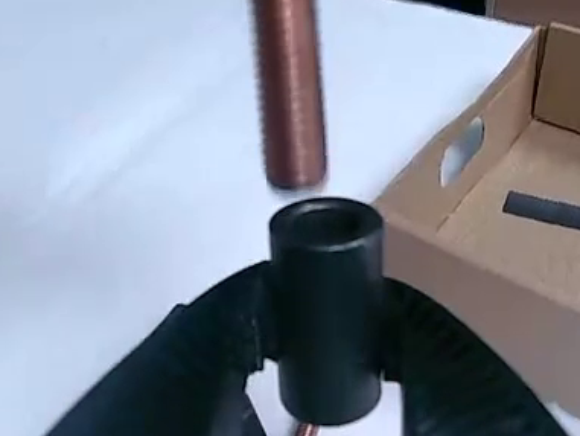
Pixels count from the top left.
object width the sleeve (centimeters): 2.0
the bolt depth from viewpoint (centimeters): 10.4
the sleeve len (centimeters): 4.4
more remote of the sleeve and the cardboard box: cardboard box
